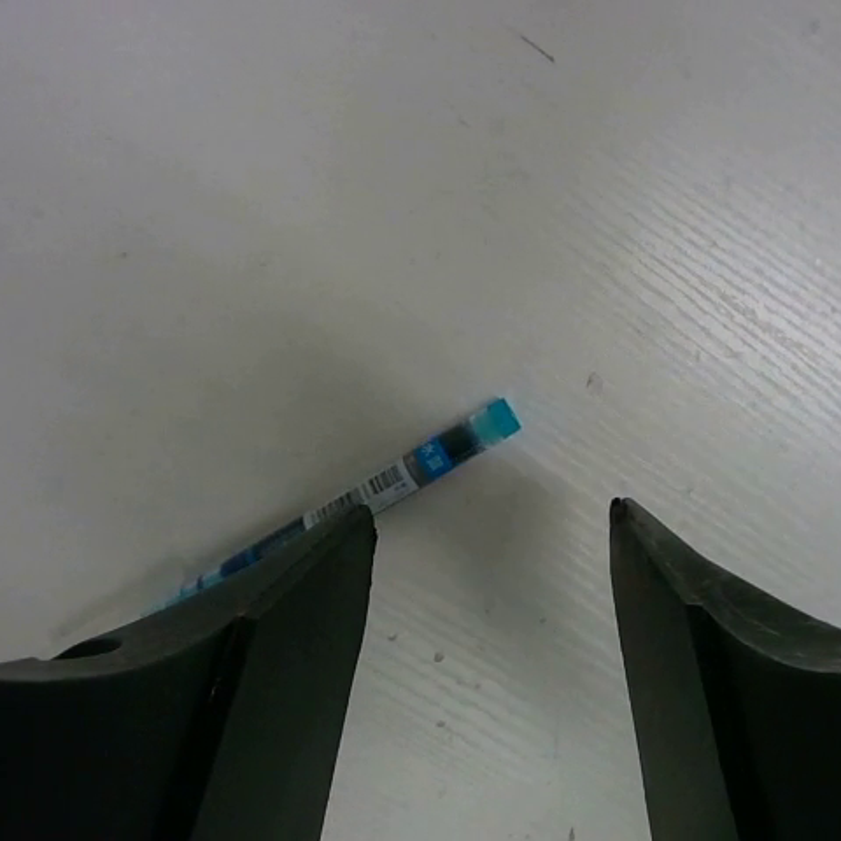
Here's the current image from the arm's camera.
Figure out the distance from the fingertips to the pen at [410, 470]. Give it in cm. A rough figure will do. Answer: 3 centimetres
